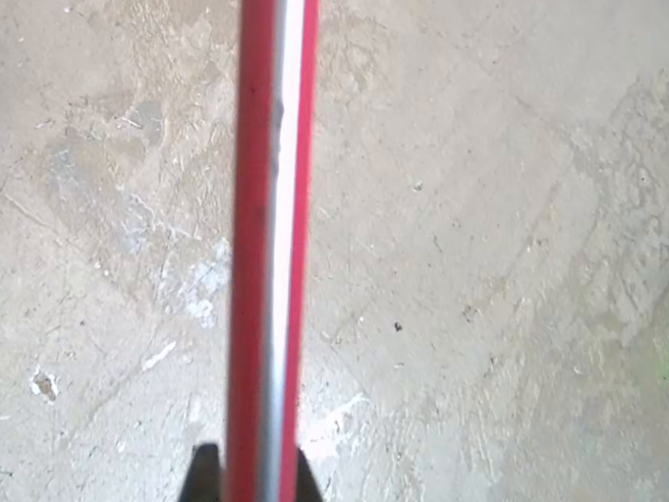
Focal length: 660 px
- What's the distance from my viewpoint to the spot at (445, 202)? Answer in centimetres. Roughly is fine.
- The camera is 28 centimetres from the spot at (445, 202).
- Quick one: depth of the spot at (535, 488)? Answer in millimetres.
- It's roughly 295 millimetres from the lens.
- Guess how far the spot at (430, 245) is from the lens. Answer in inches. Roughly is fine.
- About 11 inches.
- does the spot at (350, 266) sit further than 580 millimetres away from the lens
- nope
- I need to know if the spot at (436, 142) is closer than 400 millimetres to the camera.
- yep
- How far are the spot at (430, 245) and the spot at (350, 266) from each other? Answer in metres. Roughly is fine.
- Straight line: 0.04 metres.
